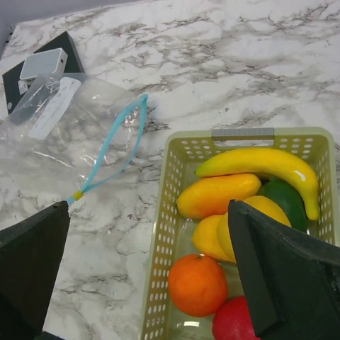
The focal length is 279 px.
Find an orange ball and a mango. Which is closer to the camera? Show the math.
Orange ball: at (197, 284), depth ≈ 32.2 cm
Mango: at (218, 194), depth ≈ 36.8 cm
Depths: 32.2 < 36.8
Answer: orange ball
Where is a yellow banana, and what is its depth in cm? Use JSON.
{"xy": [264, 165], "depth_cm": 35.3}
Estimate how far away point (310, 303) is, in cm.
6.9
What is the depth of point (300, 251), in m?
0.079
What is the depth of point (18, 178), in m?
0.587
